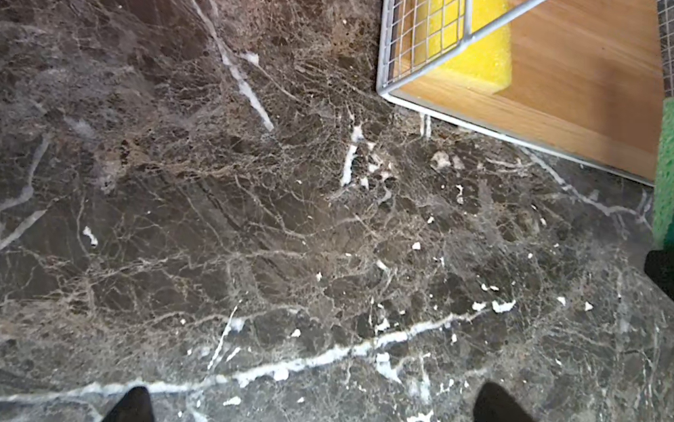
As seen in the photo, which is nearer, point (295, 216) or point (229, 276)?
point (229, 276)

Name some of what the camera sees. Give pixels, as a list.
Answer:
- yellow sponge (483,1)

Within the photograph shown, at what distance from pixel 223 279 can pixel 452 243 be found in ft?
0.513

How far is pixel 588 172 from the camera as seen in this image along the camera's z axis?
38.9 cm

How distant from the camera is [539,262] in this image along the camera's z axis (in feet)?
1.157

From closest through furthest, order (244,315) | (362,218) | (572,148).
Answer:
1. (244,315)
2. (362,218)
3. (572,148)

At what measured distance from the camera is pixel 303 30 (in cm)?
27.8

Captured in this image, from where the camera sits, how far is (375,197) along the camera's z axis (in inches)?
11.51

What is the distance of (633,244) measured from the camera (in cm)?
40.5

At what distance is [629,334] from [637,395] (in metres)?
0.042

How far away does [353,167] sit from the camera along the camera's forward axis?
28.7 centimetres

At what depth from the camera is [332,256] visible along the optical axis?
10.84 inches

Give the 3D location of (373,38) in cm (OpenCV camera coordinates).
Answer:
(2.4, -11.2, 30.3)

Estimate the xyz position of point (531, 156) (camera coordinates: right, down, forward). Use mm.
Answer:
(150, -42, 362)

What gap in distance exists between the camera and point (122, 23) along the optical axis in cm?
22.9

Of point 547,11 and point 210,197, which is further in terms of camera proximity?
point 547,11

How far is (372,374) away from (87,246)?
0.170 m

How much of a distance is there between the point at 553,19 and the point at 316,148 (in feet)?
0.792
